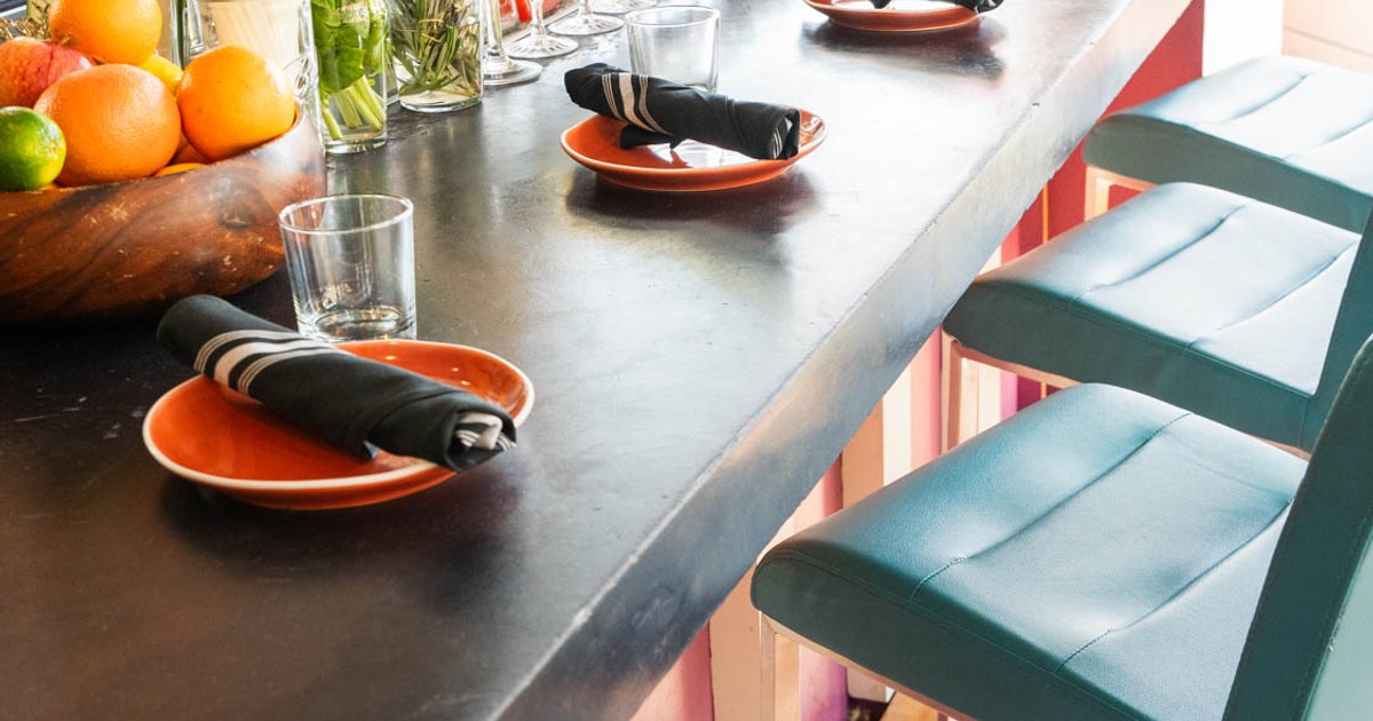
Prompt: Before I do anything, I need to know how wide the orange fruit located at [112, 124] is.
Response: 0.3 feet

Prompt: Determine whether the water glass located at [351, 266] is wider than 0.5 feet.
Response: nope

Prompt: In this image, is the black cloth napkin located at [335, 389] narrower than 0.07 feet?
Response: nope

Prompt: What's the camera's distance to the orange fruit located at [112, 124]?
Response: 4.4 feet

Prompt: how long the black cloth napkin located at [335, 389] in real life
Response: 0.6 feet

